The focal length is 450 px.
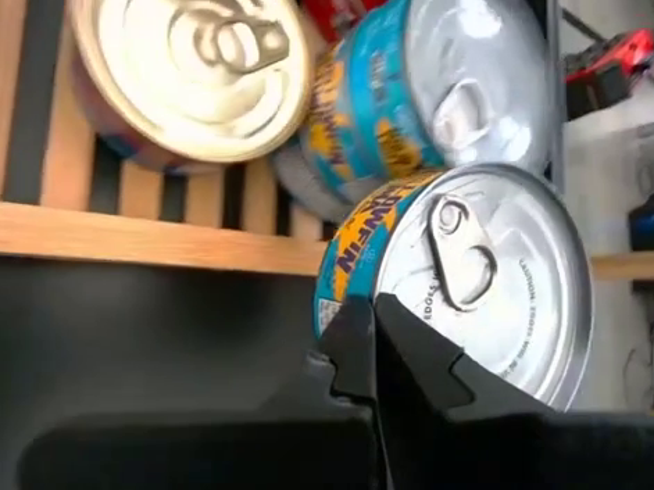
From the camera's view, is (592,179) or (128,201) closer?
(128,201)

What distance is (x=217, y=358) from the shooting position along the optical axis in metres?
0.201

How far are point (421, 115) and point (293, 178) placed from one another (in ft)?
0.251

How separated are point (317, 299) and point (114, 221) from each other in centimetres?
9.0

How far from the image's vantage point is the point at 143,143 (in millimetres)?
158

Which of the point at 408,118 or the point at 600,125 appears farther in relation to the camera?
the point at 600,125

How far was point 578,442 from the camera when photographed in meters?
0.033

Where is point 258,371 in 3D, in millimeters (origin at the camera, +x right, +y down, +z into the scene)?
(-33, 60, 212)

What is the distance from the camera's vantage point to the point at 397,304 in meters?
0.098

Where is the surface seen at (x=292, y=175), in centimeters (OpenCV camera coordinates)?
(-1.7, -3.3, 21.3)

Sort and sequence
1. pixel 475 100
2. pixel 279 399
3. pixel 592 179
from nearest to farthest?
1. pixel 279 399
2. pixel 475 100
3. pixel 592 179

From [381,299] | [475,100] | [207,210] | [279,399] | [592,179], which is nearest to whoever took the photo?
[279,399]

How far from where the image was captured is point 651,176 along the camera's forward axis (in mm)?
2571

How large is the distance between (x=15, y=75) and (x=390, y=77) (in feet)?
0.461

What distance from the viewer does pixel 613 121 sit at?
2.405 m

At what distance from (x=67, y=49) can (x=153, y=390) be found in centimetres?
14.3

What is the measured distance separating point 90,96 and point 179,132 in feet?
0.124

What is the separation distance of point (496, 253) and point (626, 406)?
8.907ft

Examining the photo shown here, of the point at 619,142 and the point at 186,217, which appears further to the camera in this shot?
the point at 619,142

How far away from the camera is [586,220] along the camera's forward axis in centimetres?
212.0

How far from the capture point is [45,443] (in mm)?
33

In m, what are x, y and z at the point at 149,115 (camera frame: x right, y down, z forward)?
(-0.060, -0.044, 0.150)

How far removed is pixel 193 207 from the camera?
0.648 ft
